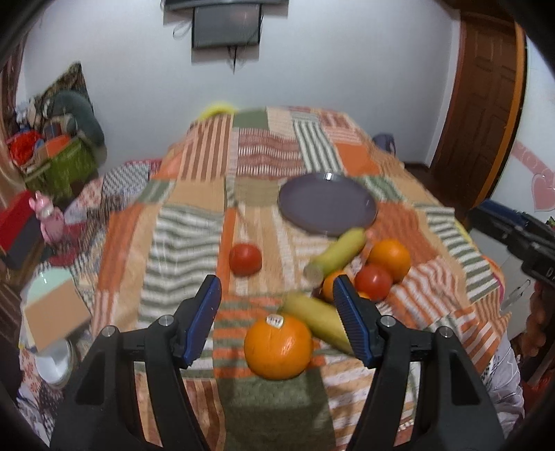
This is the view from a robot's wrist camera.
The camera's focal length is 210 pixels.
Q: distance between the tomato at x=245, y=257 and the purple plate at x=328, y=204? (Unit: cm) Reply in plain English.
The tomato at x=245, y=257 and the purple plate at x=328, y=204 are 20.9 centimetres apart.
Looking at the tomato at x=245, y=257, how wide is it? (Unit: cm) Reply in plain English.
The estimated width of the tomato at x=245, y=257 is 4.4 centimetres.
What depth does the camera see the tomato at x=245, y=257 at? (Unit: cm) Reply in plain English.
The picture puts the tomato at x=245, y=257 at a depth of 27.1 centimetres.
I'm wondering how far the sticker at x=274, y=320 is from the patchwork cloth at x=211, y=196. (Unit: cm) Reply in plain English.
The distance separating the patchwork cloth at x=211, y=196 and the sticker at x=274, y=320 is roughly 31.6 centimetres.
